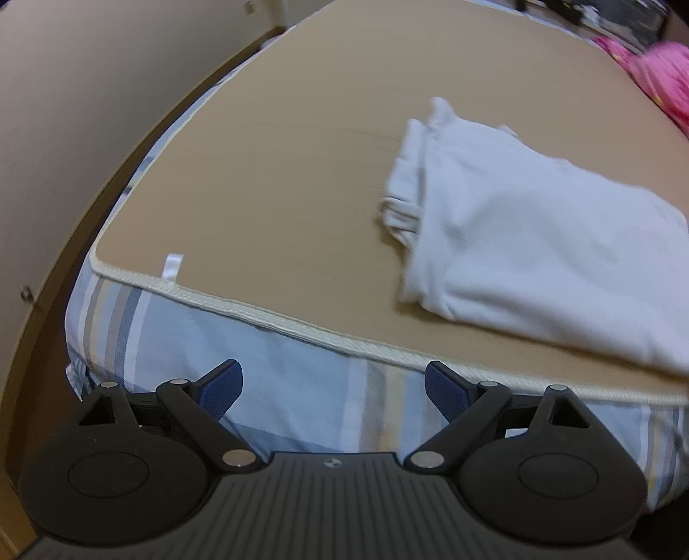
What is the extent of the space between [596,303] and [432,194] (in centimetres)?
20.0

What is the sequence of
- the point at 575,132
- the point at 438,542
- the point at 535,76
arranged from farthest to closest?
the point at 535,76, the point at 575,132, the point at 438,542

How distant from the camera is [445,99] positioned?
42.5 cm

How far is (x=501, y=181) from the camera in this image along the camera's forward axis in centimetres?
28.9

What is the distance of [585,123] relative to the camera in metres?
0.411

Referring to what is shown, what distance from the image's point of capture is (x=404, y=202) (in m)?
0.300

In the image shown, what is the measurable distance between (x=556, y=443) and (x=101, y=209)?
154.8 cm

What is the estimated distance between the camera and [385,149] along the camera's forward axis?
367mm

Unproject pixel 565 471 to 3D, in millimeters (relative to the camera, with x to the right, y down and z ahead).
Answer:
(50, 37, 49)

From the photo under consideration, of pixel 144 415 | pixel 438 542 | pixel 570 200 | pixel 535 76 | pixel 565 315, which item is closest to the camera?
pixel 438 542

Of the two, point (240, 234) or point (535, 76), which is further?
point (535, 76)

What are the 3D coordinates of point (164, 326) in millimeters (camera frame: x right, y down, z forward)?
(-162, 28, 286)

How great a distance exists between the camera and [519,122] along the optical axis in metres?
0.400

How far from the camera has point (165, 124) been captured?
4.166 feet

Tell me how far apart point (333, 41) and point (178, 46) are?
109.5 cm

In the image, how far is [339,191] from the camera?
33.9 cm

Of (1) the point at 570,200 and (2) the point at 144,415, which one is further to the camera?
(1) the point at 570,200

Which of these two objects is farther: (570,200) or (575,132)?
(575,132)

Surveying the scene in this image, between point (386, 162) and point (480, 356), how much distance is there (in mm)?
240

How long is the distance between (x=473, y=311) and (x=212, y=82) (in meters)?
1.815

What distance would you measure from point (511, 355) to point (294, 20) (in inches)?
89.23

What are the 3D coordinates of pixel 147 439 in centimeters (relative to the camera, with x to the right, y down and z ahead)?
(-4.4, 3.4, 6.3)

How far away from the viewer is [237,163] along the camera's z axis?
378 millimetres
